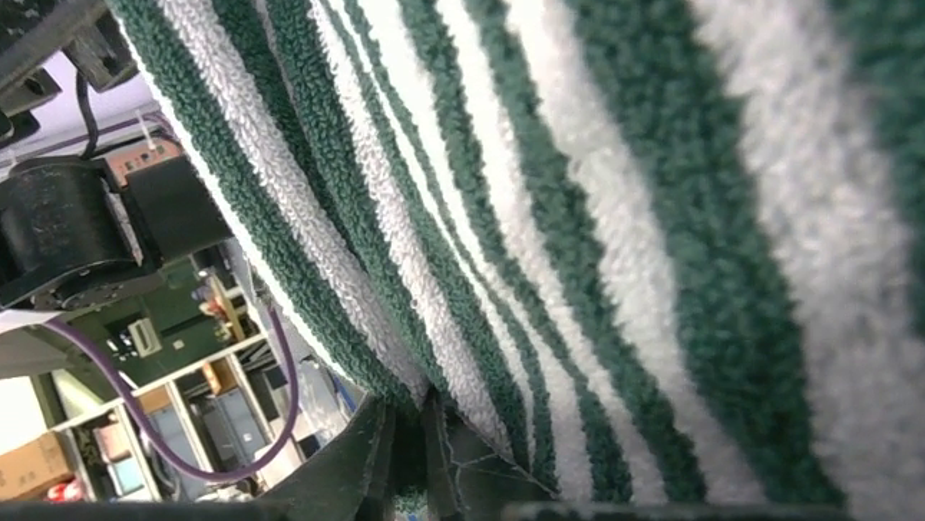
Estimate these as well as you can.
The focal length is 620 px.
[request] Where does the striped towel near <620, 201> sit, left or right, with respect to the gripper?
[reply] right
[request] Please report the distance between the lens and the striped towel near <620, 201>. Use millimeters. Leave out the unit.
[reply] 76
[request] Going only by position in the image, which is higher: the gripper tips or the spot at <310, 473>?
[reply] the gripper tips
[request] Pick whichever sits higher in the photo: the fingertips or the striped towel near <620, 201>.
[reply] the striped towel near <620, 201>
